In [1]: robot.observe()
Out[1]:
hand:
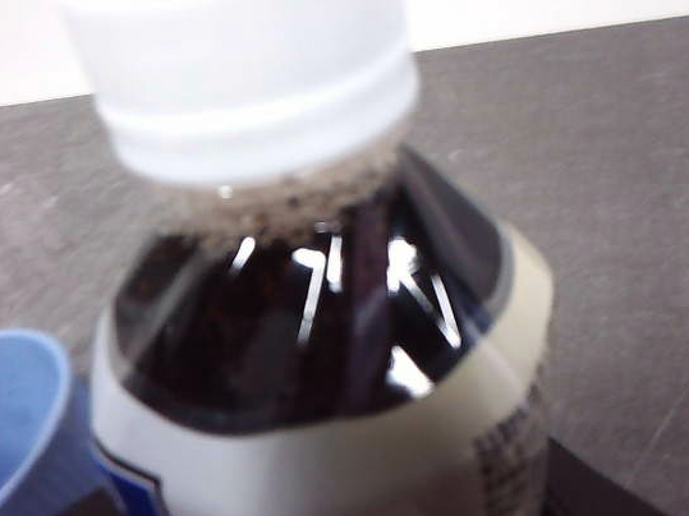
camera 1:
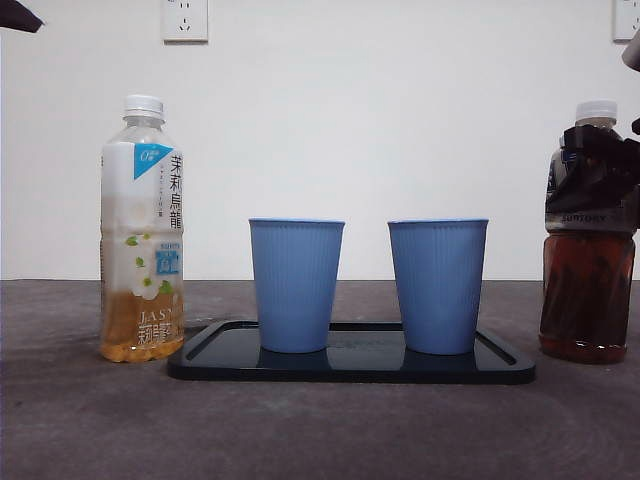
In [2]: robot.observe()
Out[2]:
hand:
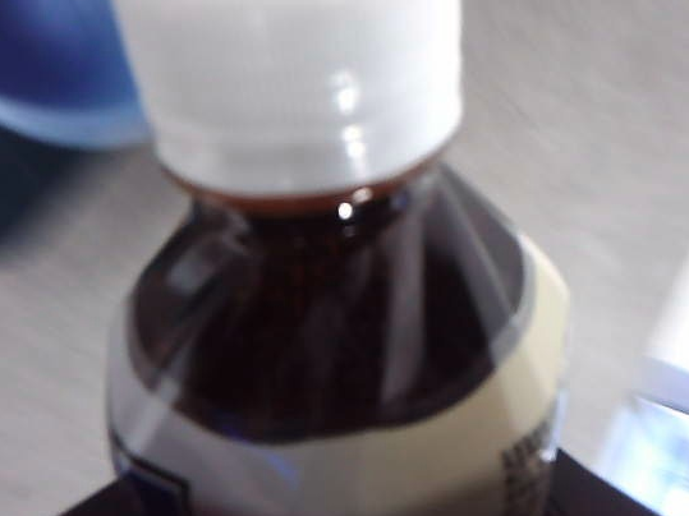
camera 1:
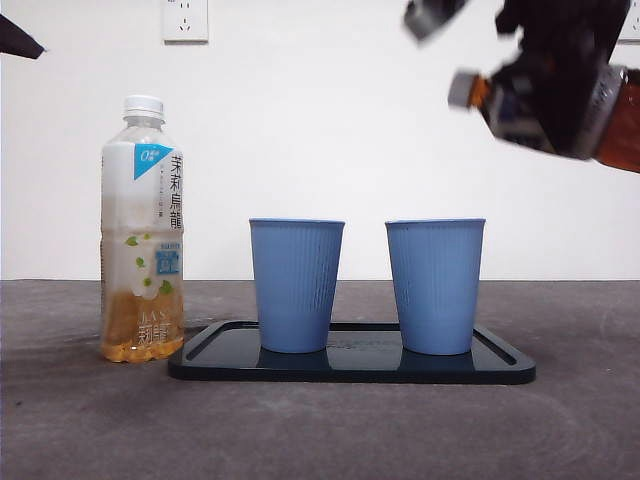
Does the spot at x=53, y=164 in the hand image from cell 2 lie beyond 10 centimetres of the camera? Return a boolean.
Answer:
True
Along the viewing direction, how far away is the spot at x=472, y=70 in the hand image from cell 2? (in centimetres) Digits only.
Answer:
37.7
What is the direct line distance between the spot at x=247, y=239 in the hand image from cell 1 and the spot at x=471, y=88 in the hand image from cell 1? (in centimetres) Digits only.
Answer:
41.0
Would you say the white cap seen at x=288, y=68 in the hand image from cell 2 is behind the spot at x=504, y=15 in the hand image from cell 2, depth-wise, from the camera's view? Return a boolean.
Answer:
False
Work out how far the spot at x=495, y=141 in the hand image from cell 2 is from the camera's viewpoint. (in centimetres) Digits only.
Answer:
40.5
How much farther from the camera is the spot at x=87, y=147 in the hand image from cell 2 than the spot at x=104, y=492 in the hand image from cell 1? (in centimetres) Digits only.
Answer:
15.5
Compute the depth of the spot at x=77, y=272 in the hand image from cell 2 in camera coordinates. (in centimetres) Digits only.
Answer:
24.7
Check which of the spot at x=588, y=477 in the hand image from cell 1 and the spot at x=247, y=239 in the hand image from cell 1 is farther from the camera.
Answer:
spot at x=247, y=239 in the hand image from cell 1
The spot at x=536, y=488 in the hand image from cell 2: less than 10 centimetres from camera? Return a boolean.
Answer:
True
